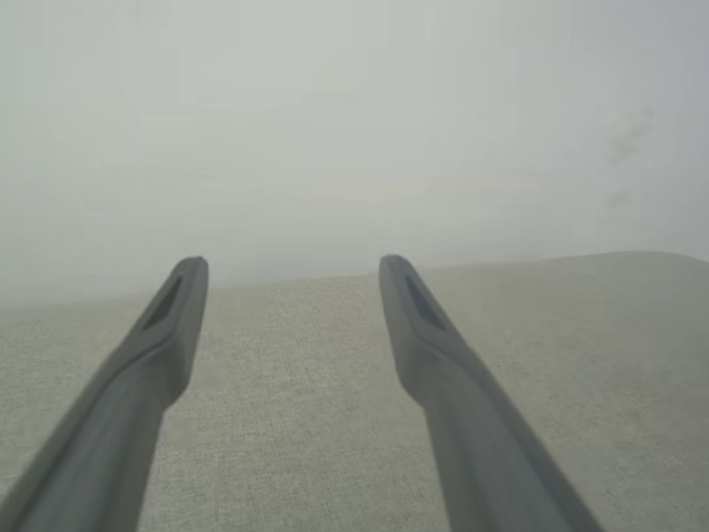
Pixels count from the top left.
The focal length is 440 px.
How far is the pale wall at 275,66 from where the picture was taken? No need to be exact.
Around 49 cm.
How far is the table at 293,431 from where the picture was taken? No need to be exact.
Around 27 cm.
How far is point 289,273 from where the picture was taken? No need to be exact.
Around 62 cm.
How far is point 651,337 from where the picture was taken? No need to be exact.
Around 41 cm.
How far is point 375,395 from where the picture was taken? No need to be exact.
Around 30 cm.
